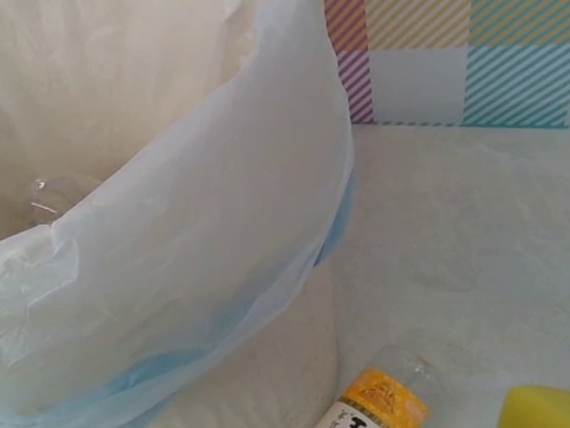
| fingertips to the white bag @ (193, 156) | 2.9 inches. |
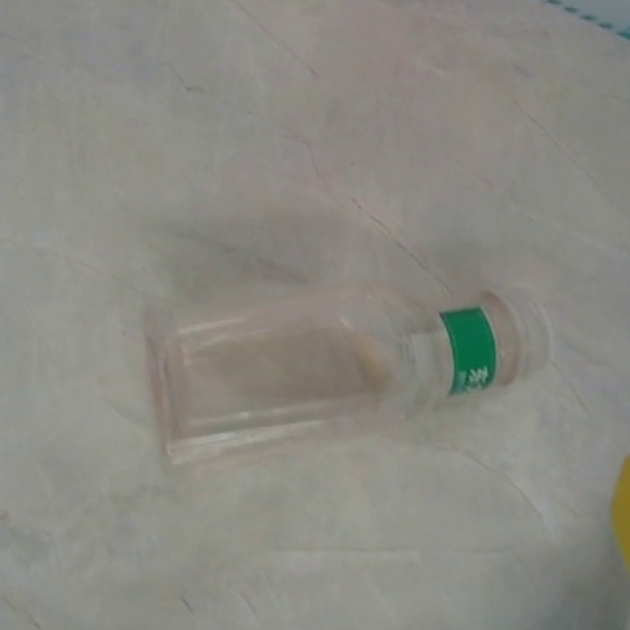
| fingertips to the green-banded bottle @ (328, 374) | 7.7 inches. |
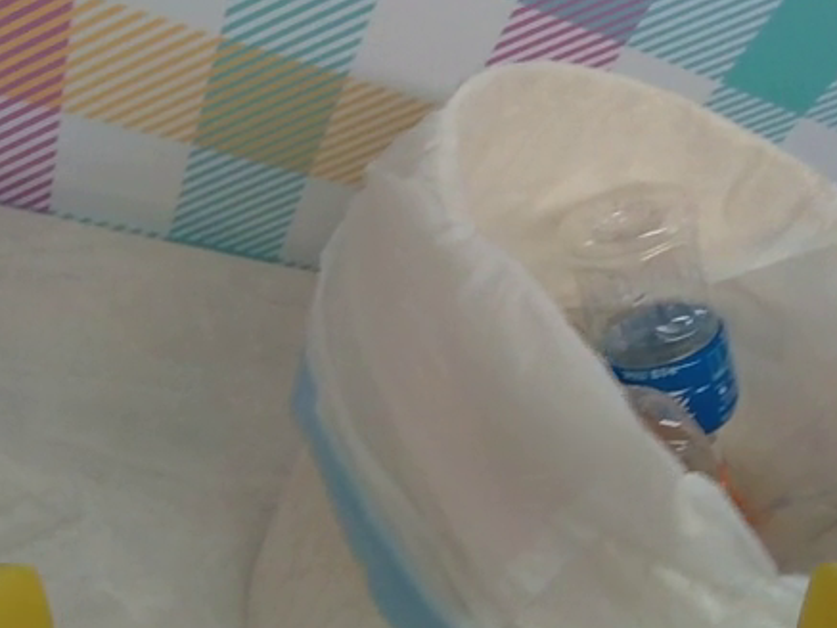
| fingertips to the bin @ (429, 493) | 4.2 inches. |
